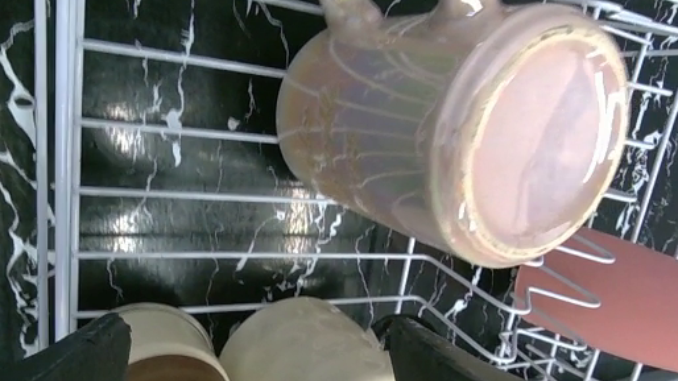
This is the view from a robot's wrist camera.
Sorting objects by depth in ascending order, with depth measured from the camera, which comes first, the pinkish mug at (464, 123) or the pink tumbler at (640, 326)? The pinkish mug.
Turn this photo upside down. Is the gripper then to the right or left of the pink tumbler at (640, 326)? Right.
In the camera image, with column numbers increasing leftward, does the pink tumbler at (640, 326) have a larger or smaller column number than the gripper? Smaller.
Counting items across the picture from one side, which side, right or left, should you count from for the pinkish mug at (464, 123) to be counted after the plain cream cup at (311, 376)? Left.
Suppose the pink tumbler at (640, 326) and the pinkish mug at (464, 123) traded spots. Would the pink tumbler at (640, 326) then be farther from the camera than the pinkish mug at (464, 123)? No.
